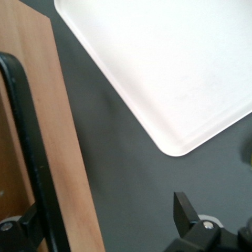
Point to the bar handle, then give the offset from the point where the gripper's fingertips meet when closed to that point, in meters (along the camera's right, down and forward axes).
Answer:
(23, 136), offset (-0.045, -0.048, -0.045)

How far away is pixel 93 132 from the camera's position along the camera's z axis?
1.308 feet

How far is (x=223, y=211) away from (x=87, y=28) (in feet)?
1.337

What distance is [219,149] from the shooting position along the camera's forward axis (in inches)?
13.28

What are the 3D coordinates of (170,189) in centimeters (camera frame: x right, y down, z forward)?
(8.1, 11.7, 37.2)

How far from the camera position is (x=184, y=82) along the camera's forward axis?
33.4cm

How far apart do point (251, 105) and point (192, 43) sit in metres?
0.134

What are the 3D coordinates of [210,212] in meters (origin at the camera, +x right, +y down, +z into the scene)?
(0.151, 0.155, 0.358)

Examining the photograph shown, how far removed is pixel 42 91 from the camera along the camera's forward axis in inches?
7.00

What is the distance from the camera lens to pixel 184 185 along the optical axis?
36.4cm

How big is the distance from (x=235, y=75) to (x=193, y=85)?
0.063 meters

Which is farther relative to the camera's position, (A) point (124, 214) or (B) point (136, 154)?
(A) point (124, 214)

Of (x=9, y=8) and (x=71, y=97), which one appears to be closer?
(x=9, y=8)

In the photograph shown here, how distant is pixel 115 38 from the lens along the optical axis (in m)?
0.355

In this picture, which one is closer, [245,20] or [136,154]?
[245,20]

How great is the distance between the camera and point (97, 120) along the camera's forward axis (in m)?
0.392

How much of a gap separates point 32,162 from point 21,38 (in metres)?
0.115

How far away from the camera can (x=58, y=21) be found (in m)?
0.382
